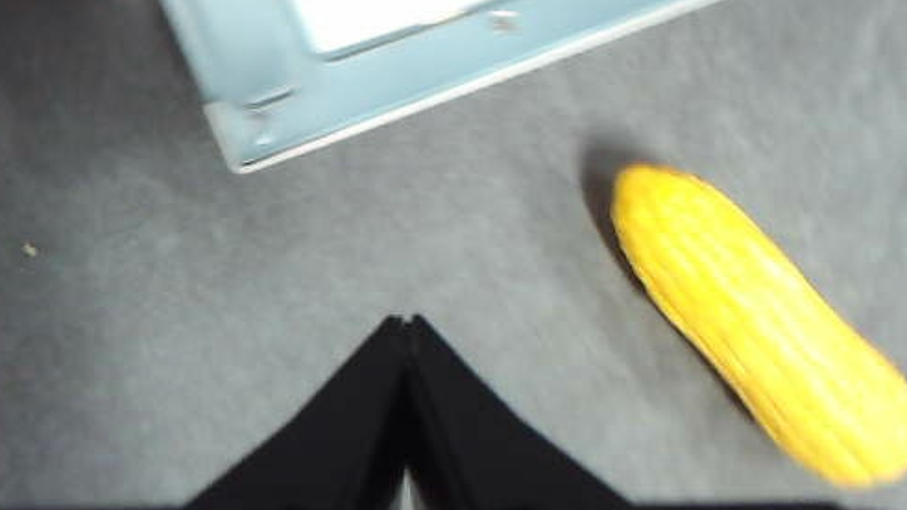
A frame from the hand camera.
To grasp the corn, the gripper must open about 1.6 inches.
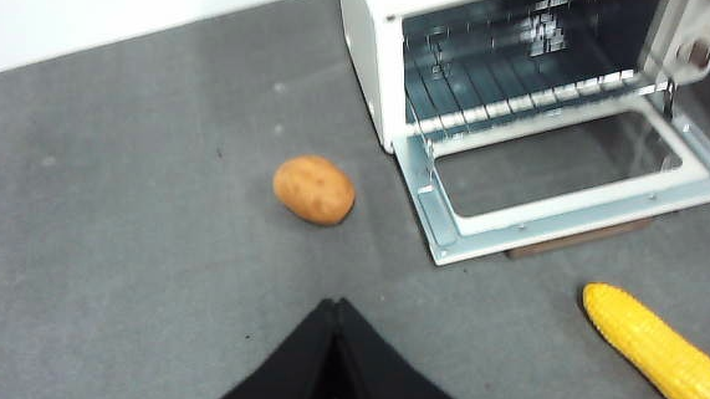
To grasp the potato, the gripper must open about 3.4 inches.
